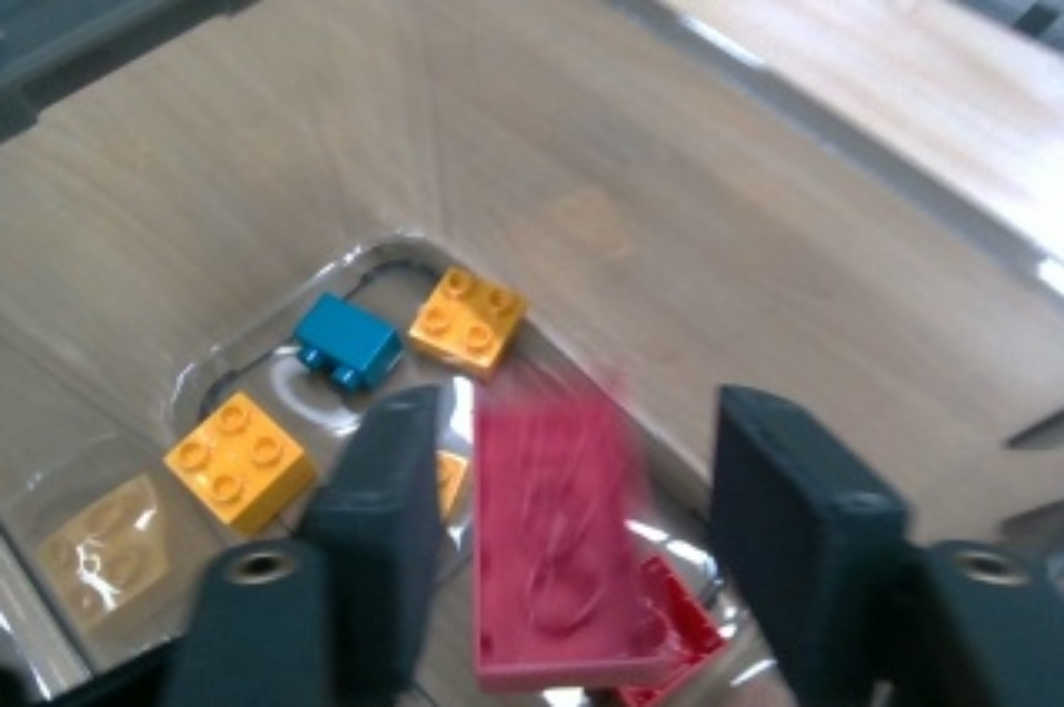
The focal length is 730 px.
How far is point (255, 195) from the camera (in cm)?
24.4
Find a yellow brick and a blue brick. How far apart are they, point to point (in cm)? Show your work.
Yellow brick: pixel (238, 461), depth ≈ 22.0 cm
Blue brick: pixel (351, 345), depth ≈ 24.5 cm
Difference across the image ≈ 4.7 cm
Depth difference = 24.5 − 22.0 = 2.5 cm
Distance = √(difference across the image² + depth difference²) = √(4.7² + 2.5²) = 5.3 cm
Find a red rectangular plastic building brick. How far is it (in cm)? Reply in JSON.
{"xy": [695, 641], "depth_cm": 19.9}
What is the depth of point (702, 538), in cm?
23.3
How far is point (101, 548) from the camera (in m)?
0.23
